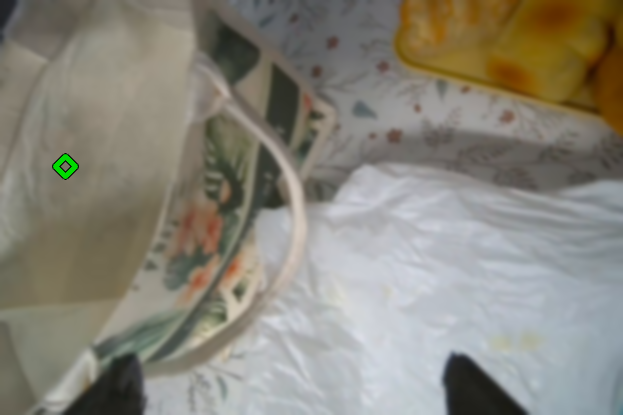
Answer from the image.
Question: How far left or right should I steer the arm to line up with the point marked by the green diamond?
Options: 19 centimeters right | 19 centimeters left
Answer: 19 centimeters left

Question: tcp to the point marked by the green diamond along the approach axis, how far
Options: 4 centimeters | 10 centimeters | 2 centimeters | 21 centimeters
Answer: 21 centimeters

